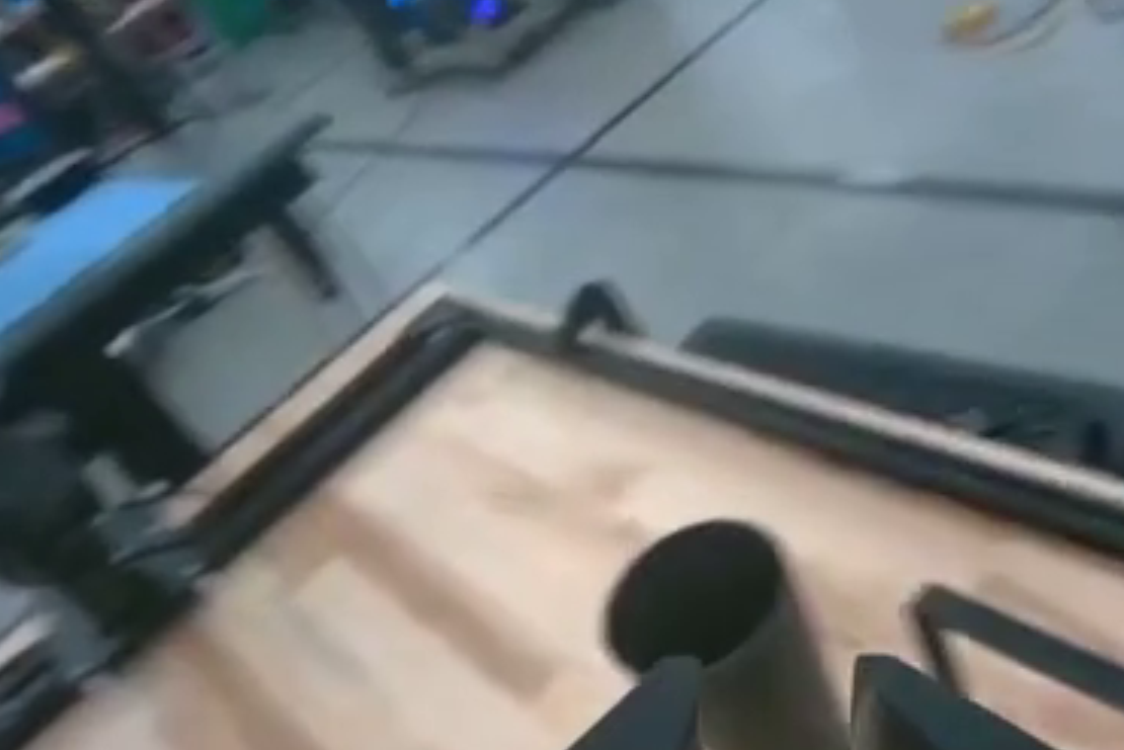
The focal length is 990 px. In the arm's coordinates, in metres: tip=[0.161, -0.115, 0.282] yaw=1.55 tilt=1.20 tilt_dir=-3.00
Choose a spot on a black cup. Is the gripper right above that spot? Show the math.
Black cup: pixel (700, 602)
Spot straight below the gripper: below the picture
Gap right in the picture ≈ -0.085 m
Gap up in the picture ≈ 0.214 m
Picture right, in the arm's axes = (cos(yaw), sin(yaw)) = (cos(1.55), sin(1.55)) = (0.021, 1.000)
Picture up, in the arm's axes = (-sin(yaw), cos(yaw)) = (-1.000, 0.021)
Move = gap right · picture right + gap up · picture up = -0.085 · (0.021, 1.000) + 0.214 · (-1.000, 0.021) = (-0.216, -0.081) m
New position = tip + move = (0.161, -0.115) + (-0.216, -0.081) = (-0.055, -0.196) m
Distance to move = √((-0.216)² + (-0.081)²) = 0.231 m
Lined up (within 0.02 m)? 0.231 ≥ 0.02, so no
